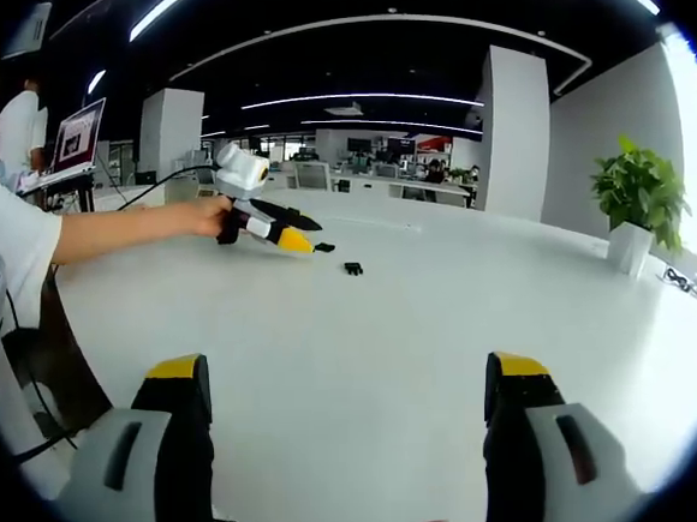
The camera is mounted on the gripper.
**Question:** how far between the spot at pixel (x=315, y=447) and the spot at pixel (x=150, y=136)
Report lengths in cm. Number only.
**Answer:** 573.0

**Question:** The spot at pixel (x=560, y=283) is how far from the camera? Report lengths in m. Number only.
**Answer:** 0.326

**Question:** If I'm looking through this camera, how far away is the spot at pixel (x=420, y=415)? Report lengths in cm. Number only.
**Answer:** 13.3

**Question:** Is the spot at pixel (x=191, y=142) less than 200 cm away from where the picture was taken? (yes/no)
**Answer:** No

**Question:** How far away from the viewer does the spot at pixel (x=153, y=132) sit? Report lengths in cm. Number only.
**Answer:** 338.0

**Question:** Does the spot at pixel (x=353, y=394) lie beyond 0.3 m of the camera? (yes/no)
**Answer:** No

